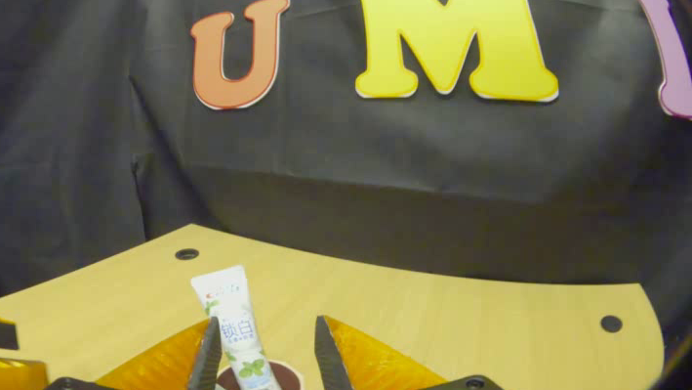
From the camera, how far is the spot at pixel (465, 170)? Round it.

50 cm

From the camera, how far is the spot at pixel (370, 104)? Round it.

55 cm

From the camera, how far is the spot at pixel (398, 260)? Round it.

58 cm

